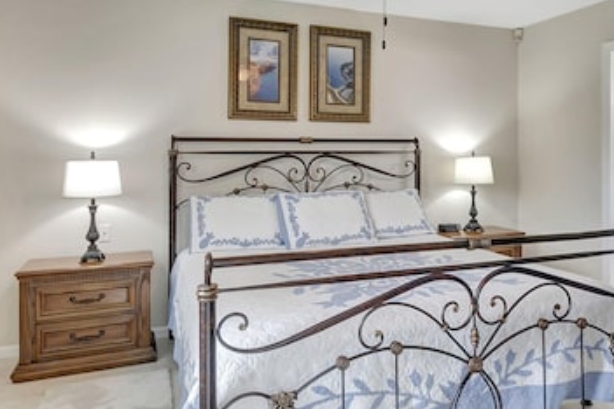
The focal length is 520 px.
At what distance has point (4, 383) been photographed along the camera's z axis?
3339 millimetres

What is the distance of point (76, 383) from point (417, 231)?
7.65 feet

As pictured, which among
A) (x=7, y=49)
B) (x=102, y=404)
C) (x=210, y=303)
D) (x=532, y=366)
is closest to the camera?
(x=210, y=303)

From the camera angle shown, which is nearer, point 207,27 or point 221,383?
point 221,383

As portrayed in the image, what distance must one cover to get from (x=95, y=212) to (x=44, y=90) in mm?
891

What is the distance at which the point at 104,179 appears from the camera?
11.4 feet

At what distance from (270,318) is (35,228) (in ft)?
7.87

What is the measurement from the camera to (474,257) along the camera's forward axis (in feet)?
10.4

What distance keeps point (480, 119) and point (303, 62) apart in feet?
5.82

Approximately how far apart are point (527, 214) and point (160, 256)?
328cm

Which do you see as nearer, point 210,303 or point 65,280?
point 210,303

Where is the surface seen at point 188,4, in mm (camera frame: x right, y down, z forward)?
(-854, -1482, 3905)

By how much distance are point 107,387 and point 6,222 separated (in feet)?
4.39

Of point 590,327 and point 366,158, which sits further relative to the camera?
point 366,158

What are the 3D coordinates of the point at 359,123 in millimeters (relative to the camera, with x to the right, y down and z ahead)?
(462, -698, 4398)

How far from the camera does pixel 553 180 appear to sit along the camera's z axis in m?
4.48

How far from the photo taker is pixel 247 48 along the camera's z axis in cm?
405

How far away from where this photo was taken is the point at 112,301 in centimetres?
350

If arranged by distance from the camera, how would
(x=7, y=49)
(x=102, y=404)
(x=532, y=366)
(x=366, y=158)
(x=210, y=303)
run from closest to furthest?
(x=210, y=303)
(x=532, y=366)
(x=102, y=404)
(x=7, y=49)
(x=366, y=158)

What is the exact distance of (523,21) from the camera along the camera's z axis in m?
4.54

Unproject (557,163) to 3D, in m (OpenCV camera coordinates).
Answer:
(2.24, -0.37, 4.43)

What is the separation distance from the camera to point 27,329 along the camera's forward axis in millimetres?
3365

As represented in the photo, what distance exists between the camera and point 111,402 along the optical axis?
118 inches
